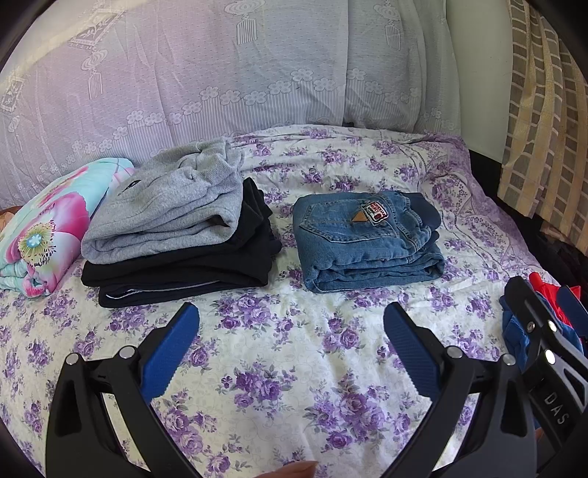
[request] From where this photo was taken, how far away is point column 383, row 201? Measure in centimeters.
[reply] 32.7 centimeters
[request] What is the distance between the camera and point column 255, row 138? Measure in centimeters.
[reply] 49.5 centimeters
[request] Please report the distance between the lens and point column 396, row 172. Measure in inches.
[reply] 17.7 inches
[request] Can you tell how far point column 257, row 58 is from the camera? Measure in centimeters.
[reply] 39.7 centimeters
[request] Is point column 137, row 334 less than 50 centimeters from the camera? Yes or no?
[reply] yes
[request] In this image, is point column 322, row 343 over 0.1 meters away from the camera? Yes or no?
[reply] yes
